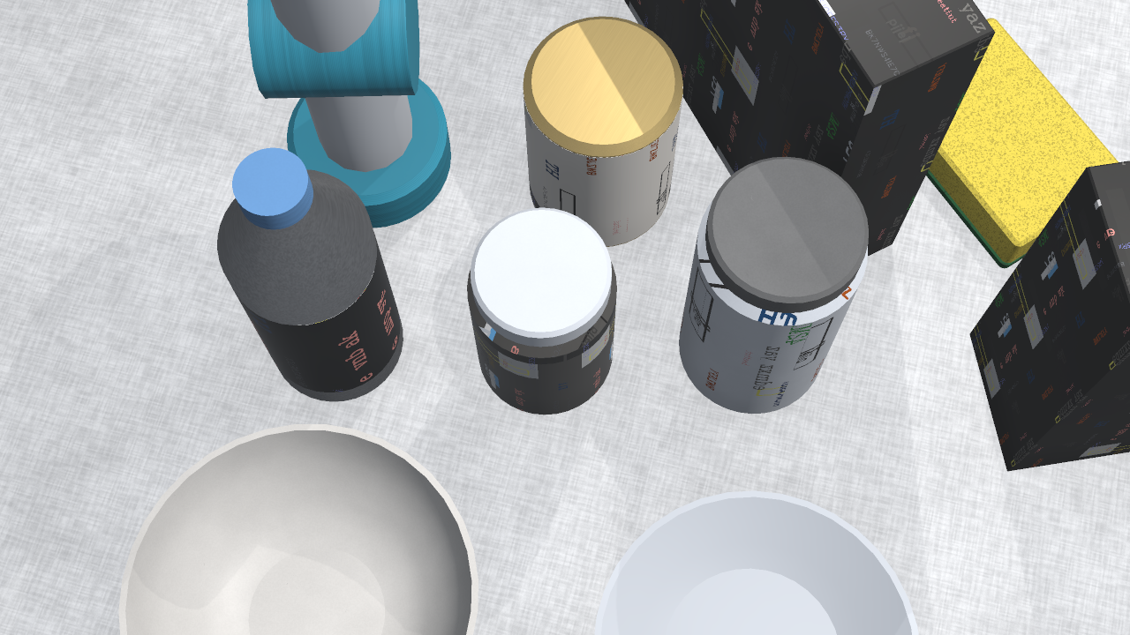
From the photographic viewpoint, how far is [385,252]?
0.78 m

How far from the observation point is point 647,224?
769 mm

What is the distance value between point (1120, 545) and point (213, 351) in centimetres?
45.6

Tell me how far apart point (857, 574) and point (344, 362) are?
0.850 feet

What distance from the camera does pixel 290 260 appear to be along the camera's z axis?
0.62m

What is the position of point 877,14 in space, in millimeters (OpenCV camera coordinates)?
(122, -119, 589)

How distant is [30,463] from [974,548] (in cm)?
46.2

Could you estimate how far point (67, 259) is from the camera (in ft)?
2.56

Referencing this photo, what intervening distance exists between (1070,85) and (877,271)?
0.513ft

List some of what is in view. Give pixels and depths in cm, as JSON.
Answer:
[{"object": "sponge", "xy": [1012, 152], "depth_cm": 76.3}]

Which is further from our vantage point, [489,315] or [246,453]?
[246,453]

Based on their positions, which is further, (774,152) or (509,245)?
(774,152)

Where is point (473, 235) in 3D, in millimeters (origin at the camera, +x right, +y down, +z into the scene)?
(-48, -43, 782)

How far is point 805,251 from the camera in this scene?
0.62 meters

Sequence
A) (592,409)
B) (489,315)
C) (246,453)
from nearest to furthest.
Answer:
(489,315) → (246,453) → (592,409)

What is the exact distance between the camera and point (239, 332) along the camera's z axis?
0.76m

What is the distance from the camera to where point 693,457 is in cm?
73.8

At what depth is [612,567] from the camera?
2.358ft
